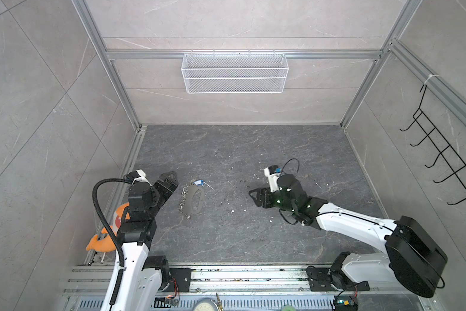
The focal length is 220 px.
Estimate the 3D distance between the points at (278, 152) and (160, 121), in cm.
68.5
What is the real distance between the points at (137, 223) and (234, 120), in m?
0.804
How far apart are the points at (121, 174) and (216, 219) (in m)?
0.548
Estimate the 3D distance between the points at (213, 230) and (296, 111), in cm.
75.6
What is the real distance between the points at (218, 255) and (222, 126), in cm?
65.9
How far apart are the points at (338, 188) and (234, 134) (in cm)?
56.7
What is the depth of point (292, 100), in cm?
114.1
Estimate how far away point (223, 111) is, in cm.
119.9
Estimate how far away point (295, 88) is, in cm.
108.0
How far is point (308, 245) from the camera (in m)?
0.828
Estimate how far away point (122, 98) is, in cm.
108.3
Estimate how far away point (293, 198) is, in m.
0.648
